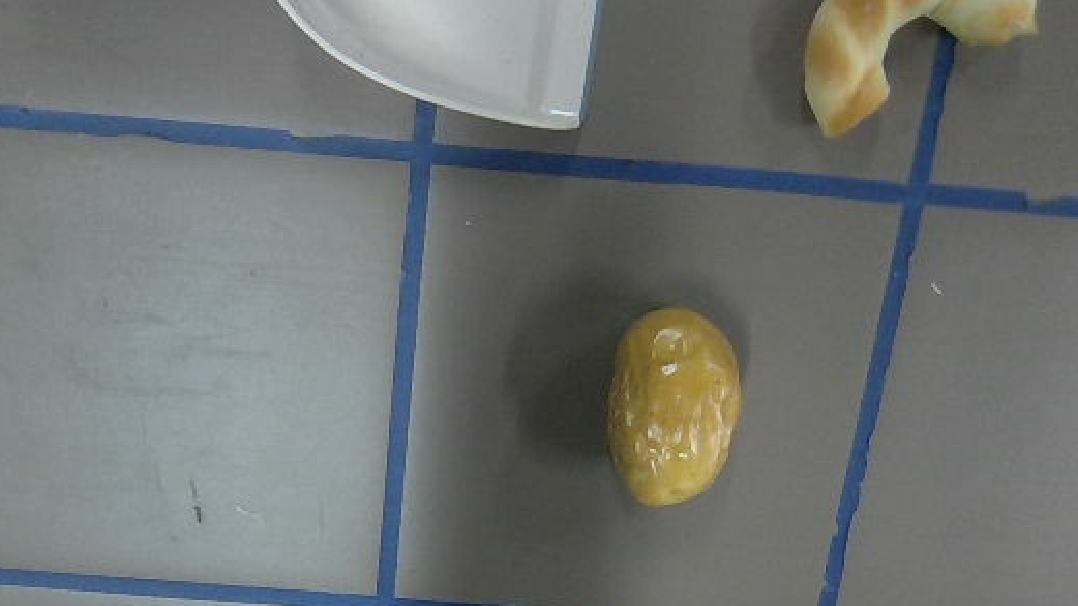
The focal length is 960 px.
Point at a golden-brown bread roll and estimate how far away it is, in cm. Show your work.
Pixel: (675, 406)
Edge pixels: (674, 309), (674, 505)
Span in pixels = 505 − 309 = 196 px
Actual span ≈ 9.2 cm
Depth = focal length × actual span ÷ span in pixels = 960 × 9.2 ÷ 196 = 45.1 cm
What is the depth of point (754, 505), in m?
0.50
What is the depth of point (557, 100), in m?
0.43
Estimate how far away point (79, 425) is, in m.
0.48
